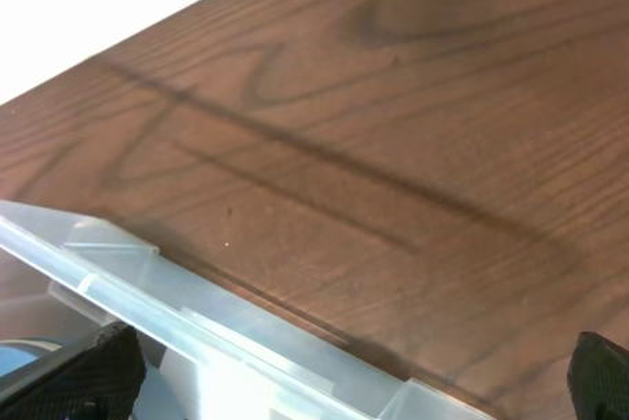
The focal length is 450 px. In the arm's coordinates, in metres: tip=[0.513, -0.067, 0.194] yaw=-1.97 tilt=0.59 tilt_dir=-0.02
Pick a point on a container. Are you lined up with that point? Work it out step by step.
Container: at (335, 384)
Spot straight below the gripper: (426, 291)
Offset right in the image ~ -0.060 m
Offset up in the image ~ -0.062 m
Image right, in the arm's axes = (cos(yaw), sin(yaw)) = (cos(-1.97), sin(-1.97)) = (-0.389, -0.921)
Image up, in the arm's axes = (-sin(yaw), cos(yaw)) = (0.921, -0.389)
Move = offset right * image right + offset up * image up = -0.060 * (-0.389, -0.921) + (-0.062) * (0.921, -0.389) = (-0.034, 0.079) m
Target = tip + move = (0.513, -0.067) + (-0.034, 0.079) = (0.479, 0.012) m
Distance to move = sqrt((-0.034)**2 + 0.079**2) = 0.086 m
Lined up (within 0.02 m)? 0.086 >= 0.02, so no
